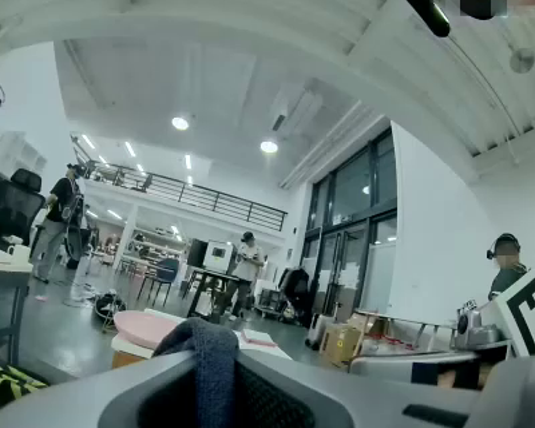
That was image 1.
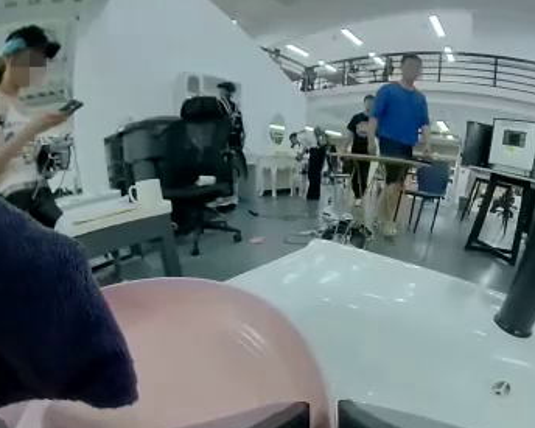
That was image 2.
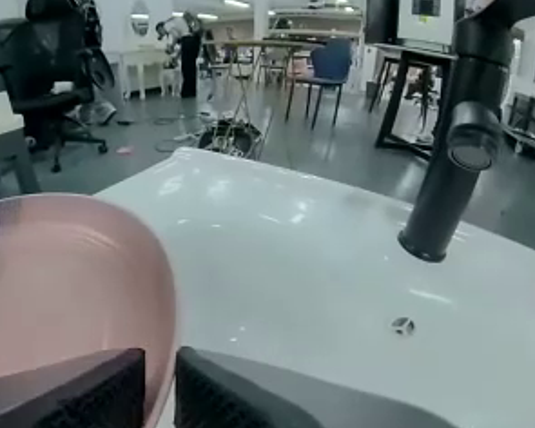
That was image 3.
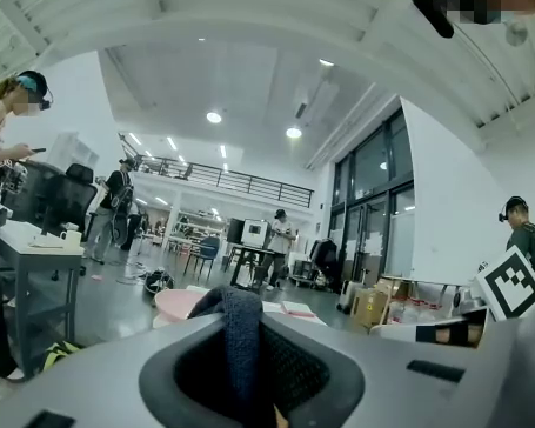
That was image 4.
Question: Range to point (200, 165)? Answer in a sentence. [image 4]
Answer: The distance from the camera to point (200, 165) is 6.49 m.

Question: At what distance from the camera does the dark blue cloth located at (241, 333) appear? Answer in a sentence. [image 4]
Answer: The dark blue cloth located at (241, 333) is at a depth of 0.08 m.

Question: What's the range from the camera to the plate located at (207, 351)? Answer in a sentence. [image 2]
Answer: The distance from the camera to the plate located at (207, 351) is 0.15 m.

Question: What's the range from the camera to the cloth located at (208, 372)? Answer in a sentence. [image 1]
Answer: Seen from the camera, the cloth located at (208, 372) lies at a depth of 0.07 m.

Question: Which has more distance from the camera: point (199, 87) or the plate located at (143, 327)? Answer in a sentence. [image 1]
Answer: Of the two, the plate located at (143, 327) and point (199, 87), the farther is point (199, 87).

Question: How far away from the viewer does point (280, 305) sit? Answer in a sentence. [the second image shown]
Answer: Point (280, 305) lies at roughly 0.23 m from the camera.

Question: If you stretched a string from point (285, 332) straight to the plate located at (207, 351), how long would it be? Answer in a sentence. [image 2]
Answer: A straight line from point (285, 332) to the plate located at (207, 351) would be 0.06 m long.

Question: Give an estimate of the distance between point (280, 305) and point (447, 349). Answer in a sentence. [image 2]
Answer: The distance of point (280, 305) from point (447, 349) is about 0.17 m.

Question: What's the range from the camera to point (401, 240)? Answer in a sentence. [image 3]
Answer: The camera's distance to point (401, 240) comes out to 0.26 m.

